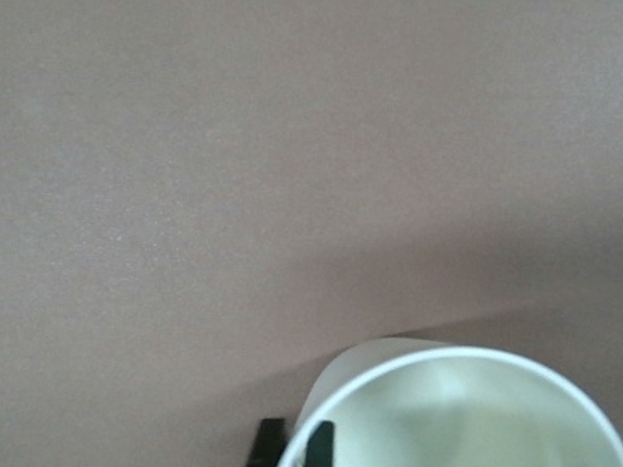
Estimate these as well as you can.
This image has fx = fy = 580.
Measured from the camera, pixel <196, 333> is 20 cm away.
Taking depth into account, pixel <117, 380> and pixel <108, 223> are 5 cm apart.
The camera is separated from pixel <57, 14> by 20 cm.
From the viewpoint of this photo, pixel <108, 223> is 20 cm away.
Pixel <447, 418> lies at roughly 20 cm from the camera.
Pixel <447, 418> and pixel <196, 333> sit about 9 cm from each other.
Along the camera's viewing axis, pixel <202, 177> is 20 cm out.
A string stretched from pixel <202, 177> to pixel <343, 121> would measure 5 cm.
